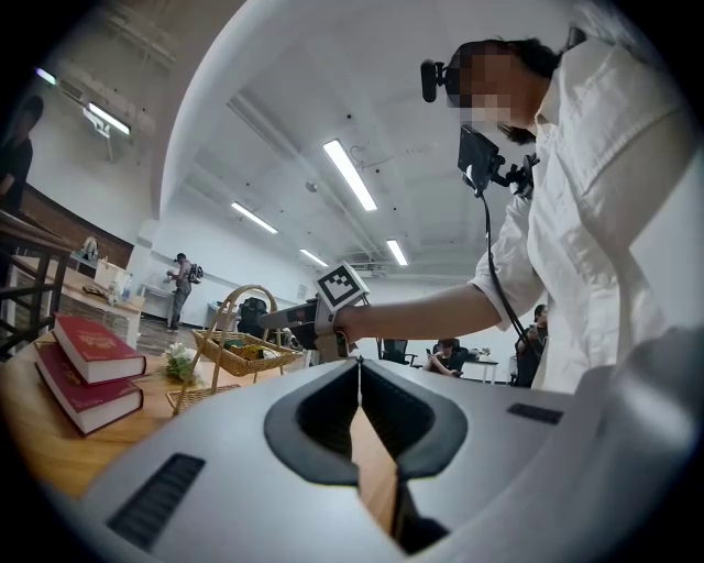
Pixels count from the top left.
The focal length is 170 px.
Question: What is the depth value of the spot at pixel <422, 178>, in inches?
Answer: 105.8 inches

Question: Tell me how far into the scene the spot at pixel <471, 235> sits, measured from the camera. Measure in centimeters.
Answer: 389.7 centimeters

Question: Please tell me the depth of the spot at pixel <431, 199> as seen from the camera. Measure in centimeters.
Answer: 312.1 centimeters

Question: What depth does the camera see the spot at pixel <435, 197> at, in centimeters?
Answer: 305.3 centimeters

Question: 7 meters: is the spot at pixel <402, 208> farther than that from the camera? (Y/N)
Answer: N

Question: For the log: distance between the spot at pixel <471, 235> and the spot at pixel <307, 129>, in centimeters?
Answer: 448.3 centimeters

